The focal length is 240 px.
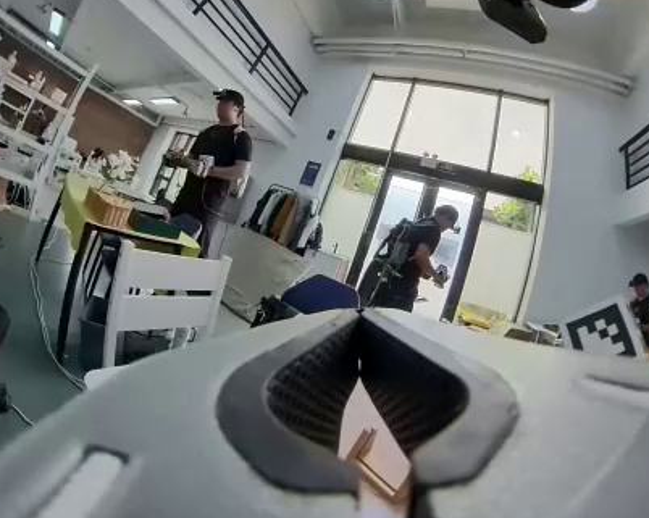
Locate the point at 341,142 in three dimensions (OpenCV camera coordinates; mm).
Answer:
(272, -2076, 4031)

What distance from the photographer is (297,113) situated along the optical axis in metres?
4.321

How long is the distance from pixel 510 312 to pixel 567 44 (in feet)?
15.610

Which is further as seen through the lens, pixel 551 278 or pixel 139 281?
pixel 551 278

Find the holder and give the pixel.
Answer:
[370,462]

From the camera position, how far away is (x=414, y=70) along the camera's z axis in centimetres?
344.3

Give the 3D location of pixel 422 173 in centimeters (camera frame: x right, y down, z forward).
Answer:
(159.1, -135.5, 358.0)

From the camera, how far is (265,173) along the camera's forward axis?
14.766 ft

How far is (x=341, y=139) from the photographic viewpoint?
3994mm

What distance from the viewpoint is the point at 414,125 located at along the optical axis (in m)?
3.699

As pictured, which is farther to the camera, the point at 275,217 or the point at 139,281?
the point at 275,217

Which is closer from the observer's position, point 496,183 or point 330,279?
point 330,279

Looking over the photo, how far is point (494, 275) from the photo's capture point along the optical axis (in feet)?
10.371

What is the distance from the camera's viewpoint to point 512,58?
7.608 feet

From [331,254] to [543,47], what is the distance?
5142mm

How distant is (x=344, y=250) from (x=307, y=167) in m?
1.634

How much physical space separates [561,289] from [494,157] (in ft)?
7.456

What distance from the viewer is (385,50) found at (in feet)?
10.942
